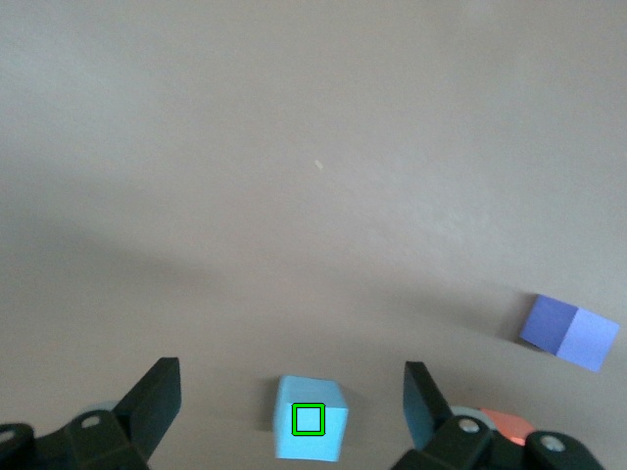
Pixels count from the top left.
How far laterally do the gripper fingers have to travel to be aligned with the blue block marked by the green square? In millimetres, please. For the blue block marked by the green square: 3 millimeters right.
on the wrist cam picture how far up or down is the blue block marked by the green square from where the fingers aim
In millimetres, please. Estimate: 127 millimeters down.
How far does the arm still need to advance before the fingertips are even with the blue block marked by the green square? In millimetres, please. 186 millimeters from the fingertips.
